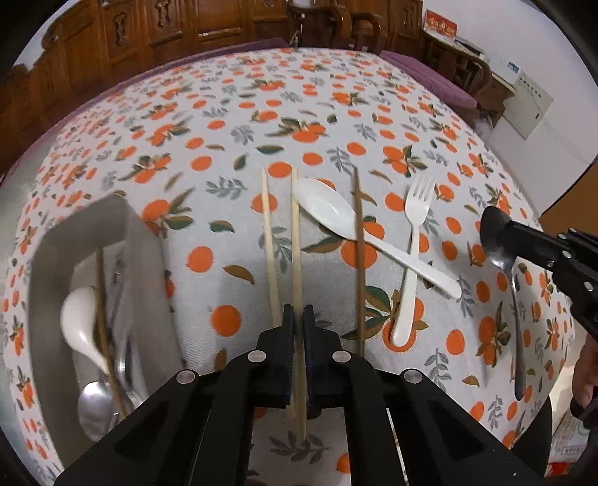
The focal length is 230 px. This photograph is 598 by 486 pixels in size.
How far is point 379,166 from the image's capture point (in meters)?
0.21

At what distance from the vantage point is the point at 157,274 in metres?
0.13

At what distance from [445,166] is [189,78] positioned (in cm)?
44.7

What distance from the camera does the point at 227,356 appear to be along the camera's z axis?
13.2 cm

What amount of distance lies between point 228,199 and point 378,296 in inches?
5.51

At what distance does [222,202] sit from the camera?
0.18 m

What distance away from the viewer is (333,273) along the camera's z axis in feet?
0.53

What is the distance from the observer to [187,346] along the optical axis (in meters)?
0.13

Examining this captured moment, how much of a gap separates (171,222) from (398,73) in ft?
1.83

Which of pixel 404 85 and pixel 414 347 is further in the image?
pixel 404 85

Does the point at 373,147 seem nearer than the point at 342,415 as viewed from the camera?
No

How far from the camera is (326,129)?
23.0cm

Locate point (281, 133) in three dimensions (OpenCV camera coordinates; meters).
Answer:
(-0.018, -0.129, 0.222)

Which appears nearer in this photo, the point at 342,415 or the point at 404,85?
the point at 342,415

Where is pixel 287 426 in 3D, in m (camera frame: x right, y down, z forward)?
(-0.007, 0.108, 0.115)

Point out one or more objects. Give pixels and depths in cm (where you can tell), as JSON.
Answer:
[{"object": "steel spoon", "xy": [95, 408]}, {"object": "dark brown wooden chopstick", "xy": [360, 262], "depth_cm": 16.4}, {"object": "pale bamboo chopstick", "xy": [295, 239], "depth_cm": 16.9}, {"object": "white plastic fork", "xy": [413, 254], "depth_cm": 16.7}, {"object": "metal spoon", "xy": [499, 239]}, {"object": "white ceramic spoon", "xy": [80, 318]}]

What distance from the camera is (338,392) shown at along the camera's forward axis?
6.5 centimetres

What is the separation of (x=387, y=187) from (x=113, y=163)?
0.32 m
